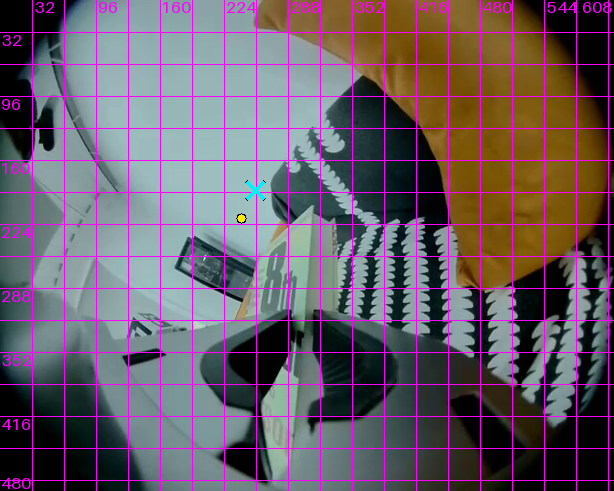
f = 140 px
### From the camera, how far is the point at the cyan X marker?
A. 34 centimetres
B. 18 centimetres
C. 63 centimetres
C. 63 centimetres

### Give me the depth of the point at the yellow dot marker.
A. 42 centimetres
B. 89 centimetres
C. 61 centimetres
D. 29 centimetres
B. 89 centimetres

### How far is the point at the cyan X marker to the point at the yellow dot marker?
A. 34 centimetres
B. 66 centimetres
A. 34 centimetres

